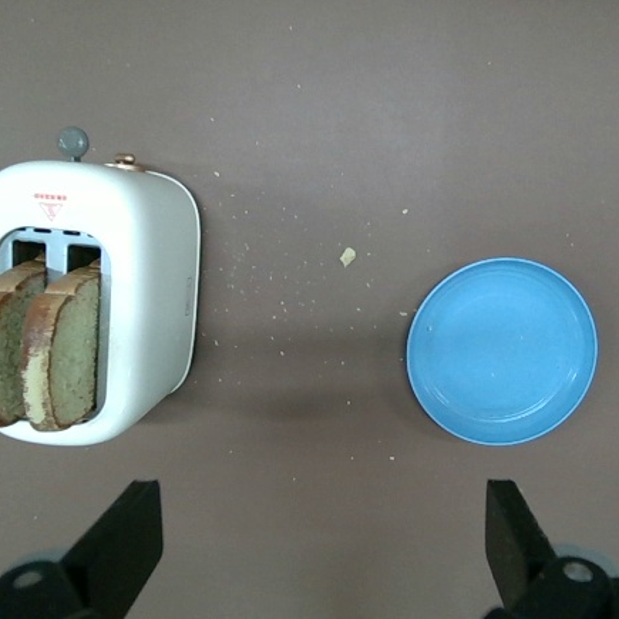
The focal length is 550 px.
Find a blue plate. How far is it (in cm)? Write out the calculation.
Location: (503, 335)
Opposite edges: (407, 351), (596, 351)
Size in pixels = 596 - 407 = 189 px
Real size ≈ 19.7 cm
Distance from the camera = focal length * real size / size in pixels = 550 * 19.7 / 189 = 57.3 cm
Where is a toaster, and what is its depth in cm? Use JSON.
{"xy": [120, 214], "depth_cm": 40.7}
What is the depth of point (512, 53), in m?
0.552
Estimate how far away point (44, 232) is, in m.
0.412
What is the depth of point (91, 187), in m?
0.406
